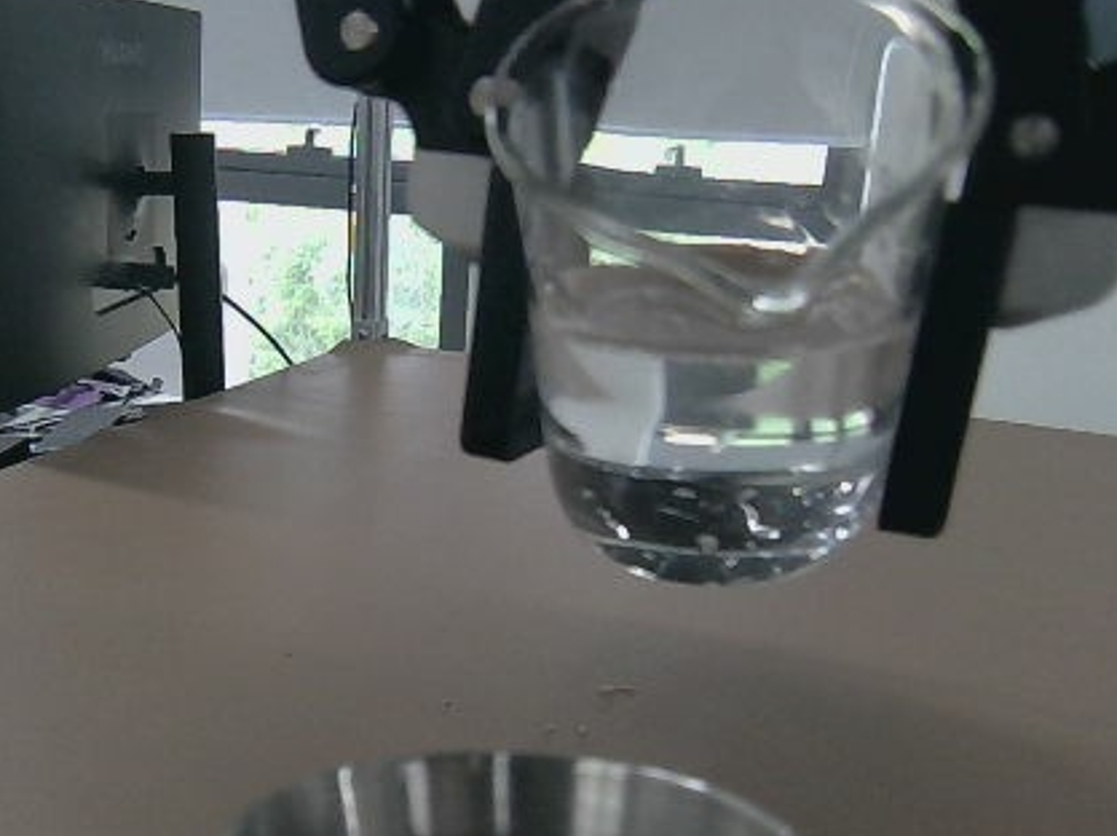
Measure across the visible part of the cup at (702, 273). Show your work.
Actual size ≈ 4.4 cm
Edges: (530, 308), (932, 228)
Size in the image = √((932 − 530)² + (308 − 228)²) = 410 px
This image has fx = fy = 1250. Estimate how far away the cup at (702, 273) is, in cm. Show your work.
Distance = focal length × actual size / size in the image = 1250 × 4.4 / 410 = 13.4 cm
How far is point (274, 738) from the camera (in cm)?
56.7
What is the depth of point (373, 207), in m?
1.350
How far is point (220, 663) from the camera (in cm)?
64.0
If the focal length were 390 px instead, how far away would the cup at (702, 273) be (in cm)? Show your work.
Distance = focal length × actual size / size in the image = 390 × 4.4 / 410 = 4.2 cm
